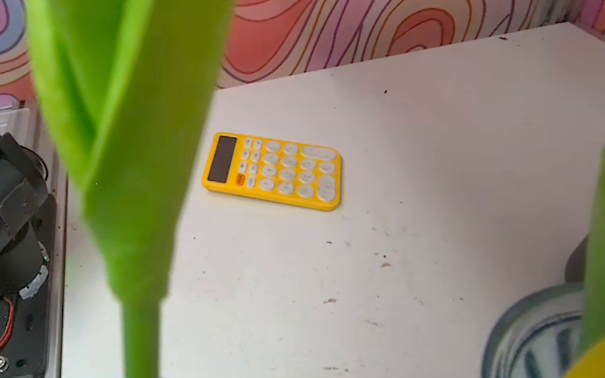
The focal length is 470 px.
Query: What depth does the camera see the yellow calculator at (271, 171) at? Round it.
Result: 53 centimeters.
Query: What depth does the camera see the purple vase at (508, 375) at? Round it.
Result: 18 centimeters.
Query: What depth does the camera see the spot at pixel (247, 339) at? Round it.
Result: 41 centimeters.
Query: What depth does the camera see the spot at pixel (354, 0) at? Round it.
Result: 72 centimeters.
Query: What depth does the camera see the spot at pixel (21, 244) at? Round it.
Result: 37 centimeters.
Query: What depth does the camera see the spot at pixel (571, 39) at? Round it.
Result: 77 centimeters.
